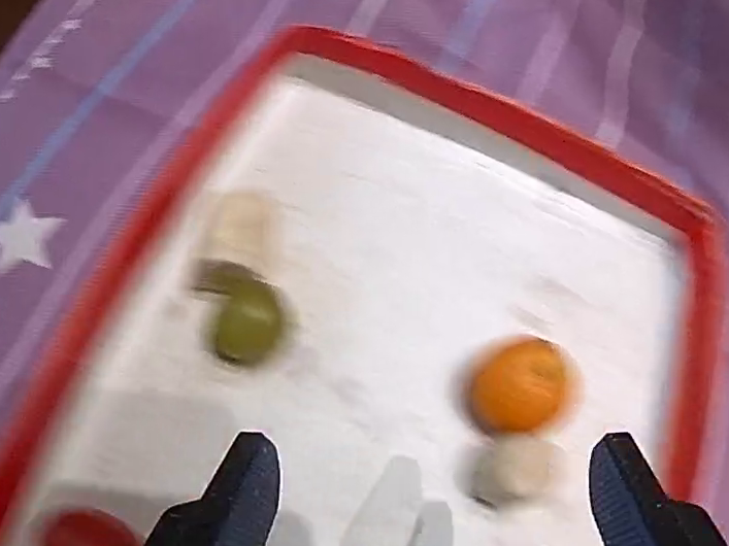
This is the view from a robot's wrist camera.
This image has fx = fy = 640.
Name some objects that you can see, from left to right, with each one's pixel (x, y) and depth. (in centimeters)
- beige wooden block: [240, 237]; 19.7 cm
- green fruit: [250, 323]; 19.2 cm
- orange fruit: [523, 384]; 19.7 cm

